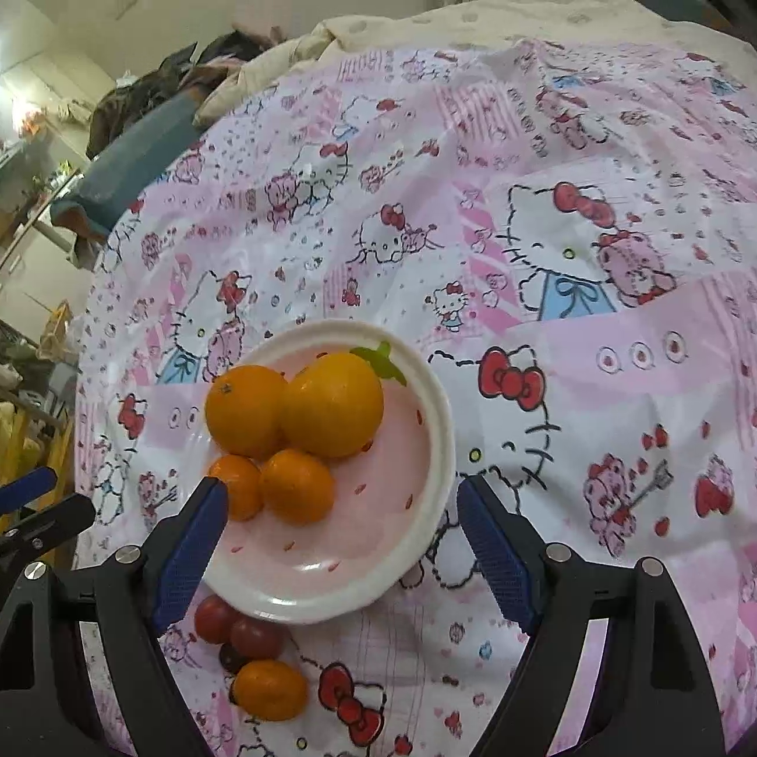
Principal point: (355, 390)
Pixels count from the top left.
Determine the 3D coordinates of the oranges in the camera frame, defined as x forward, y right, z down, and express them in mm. (190, -5, 9)
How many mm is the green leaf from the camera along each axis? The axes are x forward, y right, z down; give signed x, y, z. (221, 26, -16)
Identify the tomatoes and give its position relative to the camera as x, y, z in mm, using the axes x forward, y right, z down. (168, -50, 146)
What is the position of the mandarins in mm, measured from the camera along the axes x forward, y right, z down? (191, -24, 54)
